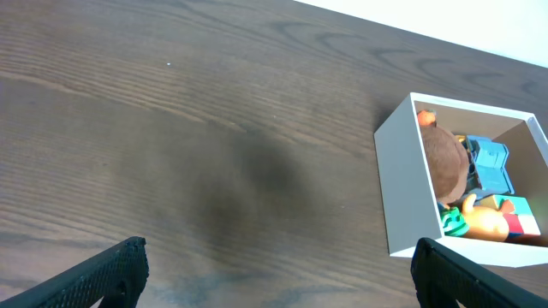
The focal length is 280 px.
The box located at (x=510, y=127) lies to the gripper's right.
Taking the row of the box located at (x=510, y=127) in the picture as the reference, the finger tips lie below it.
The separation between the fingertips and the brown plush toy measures 31 centimeters.
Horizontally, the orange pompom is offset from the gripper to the right.
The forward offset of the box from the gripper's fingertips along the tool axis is 30 centimeters.
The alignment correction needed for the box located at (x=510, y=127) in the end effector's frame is 33 centimeters to the right and 6 centimeters down.
